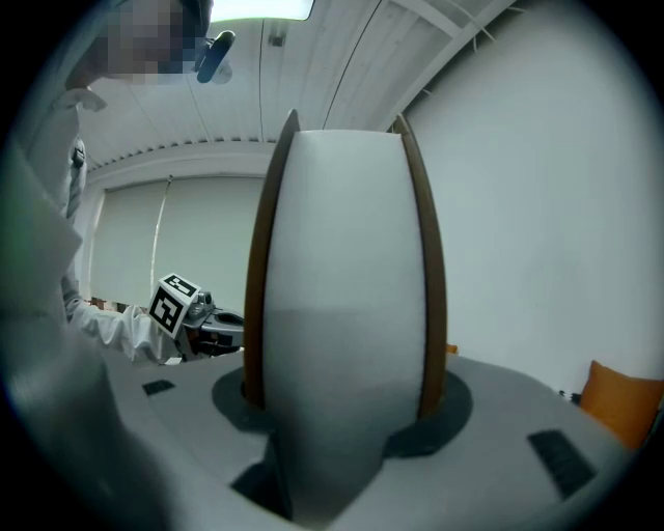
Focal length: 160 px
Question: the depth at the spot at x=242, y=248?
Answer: 1.64 meters.

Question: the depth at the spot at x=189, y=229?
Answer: 1.49 meters.

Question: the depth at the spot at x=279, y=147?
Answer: 0.07 meters.

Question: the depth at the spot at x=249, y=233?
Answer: 1.69 meters.

